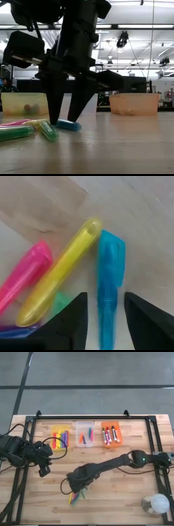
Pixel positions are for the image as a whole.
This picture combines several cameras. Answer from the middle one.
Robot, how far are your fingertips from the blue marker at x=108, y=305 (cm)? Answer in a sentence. Measured from the fingertips, the blue marker at x=108, y=305 is 0.7 centimetres away.
